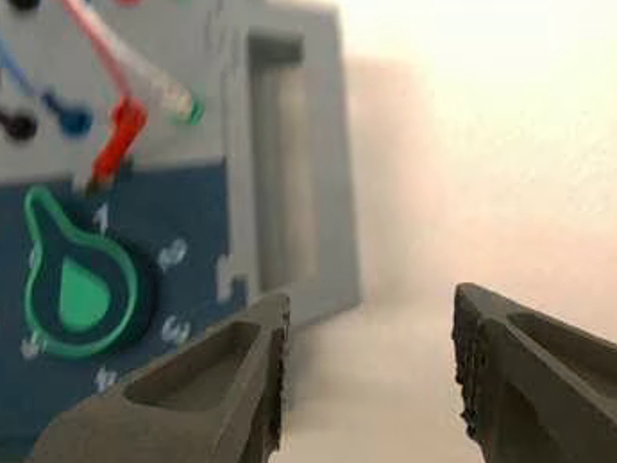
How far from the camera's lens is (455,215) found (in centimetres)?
36.7

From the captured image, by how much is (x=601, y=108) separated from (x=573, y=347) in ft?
0.946

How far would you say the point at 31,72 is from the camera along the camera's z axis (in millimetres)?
314

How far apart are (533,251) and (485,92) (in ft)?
0.270

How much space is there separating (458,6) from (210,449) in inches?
13.51

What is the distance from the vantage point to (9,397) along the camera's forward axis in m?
0.293

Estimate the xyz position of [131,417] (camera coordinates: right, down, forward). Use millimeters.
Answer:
(-20, 20, 87)

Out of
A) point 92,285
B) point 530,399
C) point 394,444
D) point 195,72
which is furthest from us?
point 394,444

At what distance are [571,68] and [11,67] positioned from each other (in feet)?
0.849

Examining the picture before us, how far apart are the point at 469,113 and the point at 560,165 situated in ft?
0.166

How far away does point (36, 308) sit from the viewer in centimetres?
27.6

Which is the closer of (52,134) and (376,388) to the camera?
(52,134)

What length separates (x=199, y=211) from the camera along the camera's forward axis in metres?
0.294

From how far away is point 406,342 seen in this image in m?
0.361

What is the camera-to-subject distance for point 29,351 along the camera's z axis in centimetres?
29.5

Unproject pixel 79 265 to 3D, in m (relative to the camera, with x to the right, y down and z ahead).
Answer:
(-0.081, 0.012, 0.276)

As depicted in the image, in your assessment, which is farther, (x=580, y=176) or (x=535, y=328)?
(x=580, y=176)

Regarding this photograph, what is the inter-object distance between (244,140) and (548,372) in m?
0.213

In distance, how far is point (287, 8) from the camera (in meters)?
0.302

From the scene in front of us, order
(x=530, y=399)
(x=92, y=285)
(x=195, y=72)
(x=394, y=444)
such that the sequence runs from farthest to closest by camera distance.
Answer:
(x=394, y=444) > (x=195, y=72) > (x=92, y=285) > (x=530, y=399)

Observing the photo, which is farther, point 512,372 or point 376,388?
point 376,388

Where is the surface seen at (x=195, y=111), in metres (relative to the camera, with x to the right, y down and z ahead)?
(-0.044, -0.048, 0.299)

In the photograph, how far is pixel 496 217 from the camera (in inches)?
14.32
